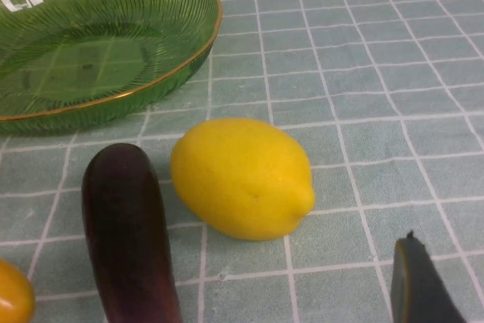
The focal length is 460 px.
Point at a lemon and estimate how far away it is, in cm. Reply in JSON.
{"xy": [242, 178], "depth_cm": 23.2}
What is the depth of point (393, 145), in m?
0.327
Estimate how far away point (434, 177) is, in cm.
30.2
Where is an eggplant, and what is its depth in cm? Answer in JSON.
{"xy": [126, 233], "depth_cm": 21.6}
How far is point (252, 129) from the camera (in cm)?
25.4
